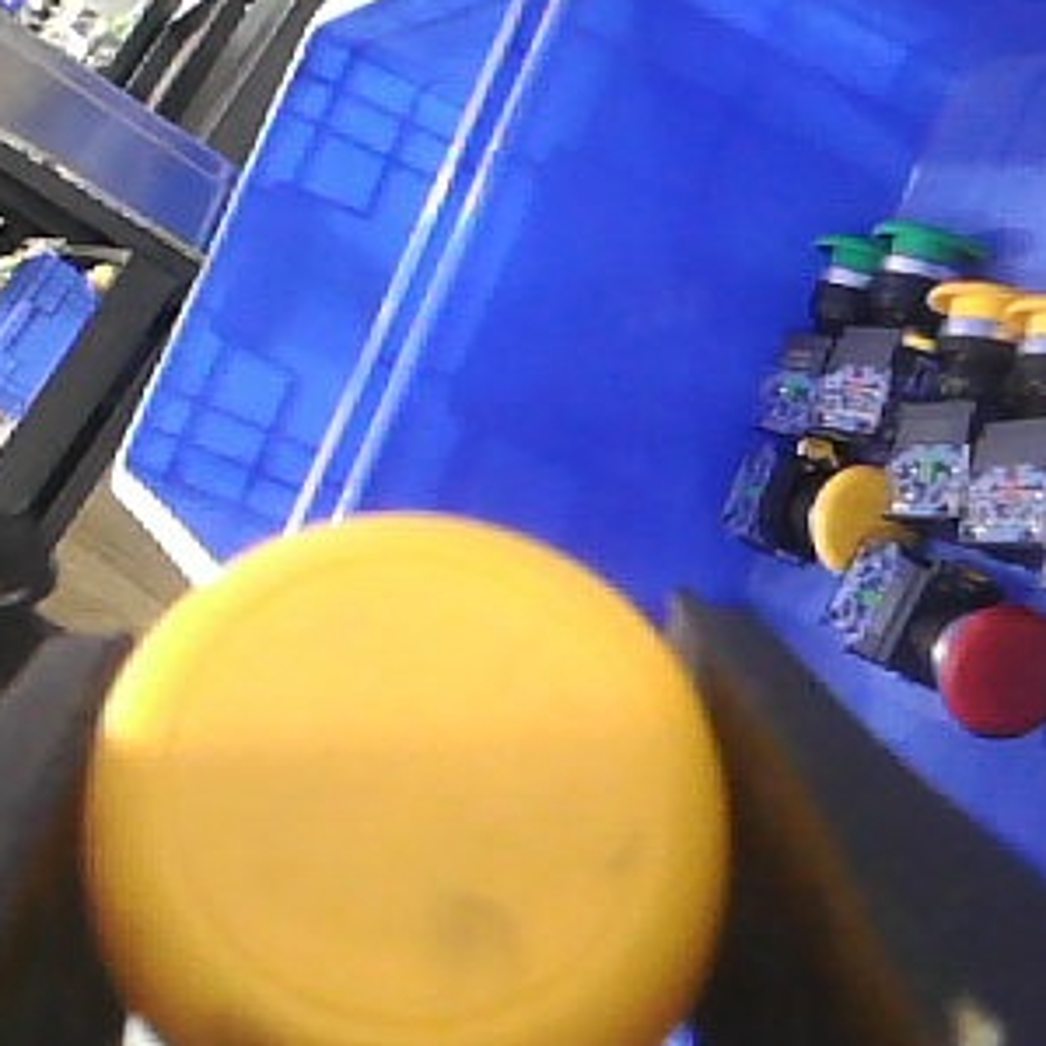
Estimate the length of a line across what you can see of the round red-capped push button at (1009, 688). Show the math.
Actual size ≈ 3.4 cm
Edge pixels: (984, 612), (1023, 731)
Size in the image = √((1023 − 984)² + (731 − 612)²) = 125 px
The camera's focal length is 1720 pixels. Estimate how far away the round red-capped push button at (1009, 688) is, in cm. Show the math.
Depth = focal length × actual size / size in the image = 1720 × 3.4 / 125 = 46.8 cm
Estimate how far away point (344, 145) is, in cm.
107.0
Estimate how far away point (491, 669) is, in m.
0.097
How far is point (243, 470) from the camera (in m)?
1.053
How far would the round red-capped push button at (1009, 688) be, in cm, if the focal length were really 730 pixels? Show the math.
Depth = focal length × actual size / size in the image = 730 × 3.4 / 125 = 19.9 cm
